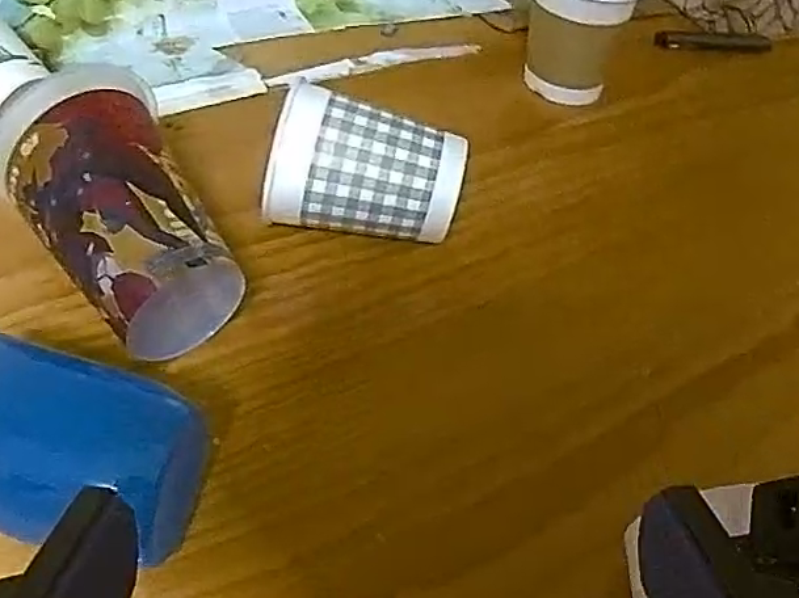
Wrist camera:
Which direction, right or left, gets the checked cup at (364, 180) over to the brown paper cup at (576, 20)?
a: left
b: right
b
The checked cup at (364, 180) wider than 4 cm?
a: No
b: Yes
b
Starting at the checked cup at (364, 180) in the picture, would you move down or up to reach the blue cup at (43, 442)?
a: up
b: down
b
